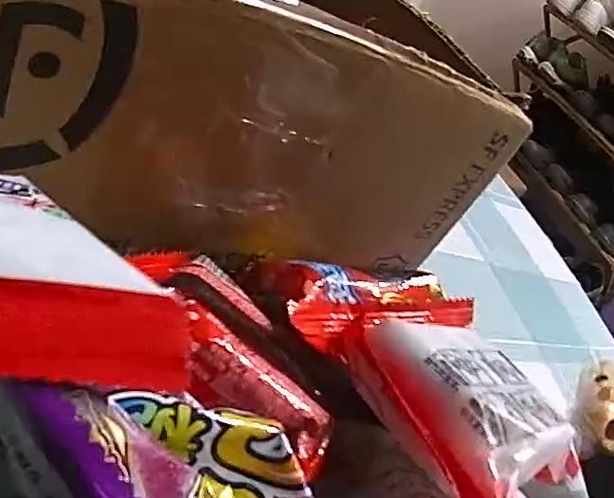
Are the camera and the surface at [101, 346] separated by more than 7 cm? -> yes
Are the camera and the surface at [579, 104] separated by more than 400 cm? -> no
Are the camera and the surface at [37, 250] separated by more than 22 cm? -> no
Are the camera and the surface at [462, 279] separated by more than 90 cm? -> no
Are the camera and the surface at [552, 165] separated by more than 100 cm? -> yes
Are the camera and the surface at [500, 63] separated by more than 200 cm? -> yes
